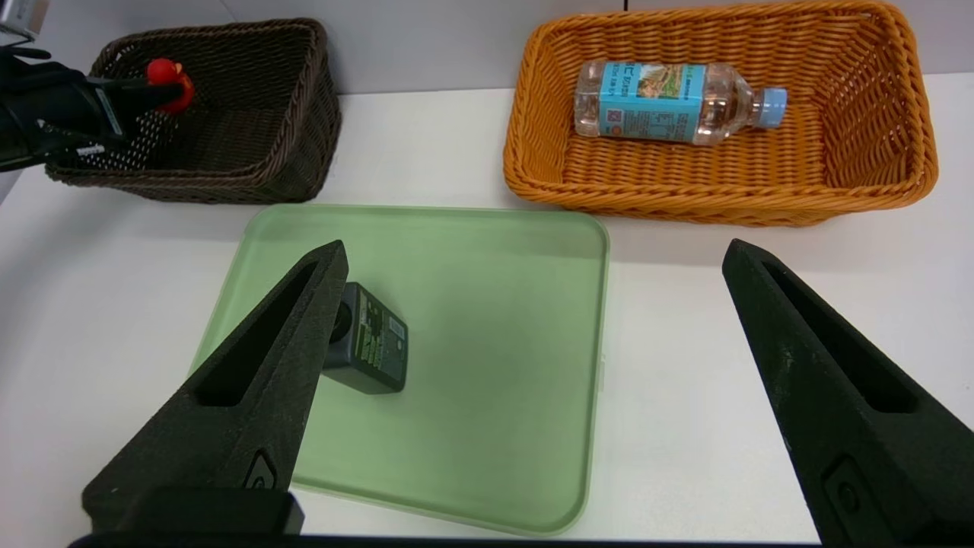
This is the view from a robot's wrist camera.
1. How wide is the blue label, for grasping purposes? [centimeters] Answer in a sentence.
The width across the blue label works out to 8 centimetres.
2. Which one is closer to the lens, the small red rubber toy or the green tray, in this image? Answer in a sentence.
Out of the small red rubber toy and the green tray, closest to the camera is the green tray.
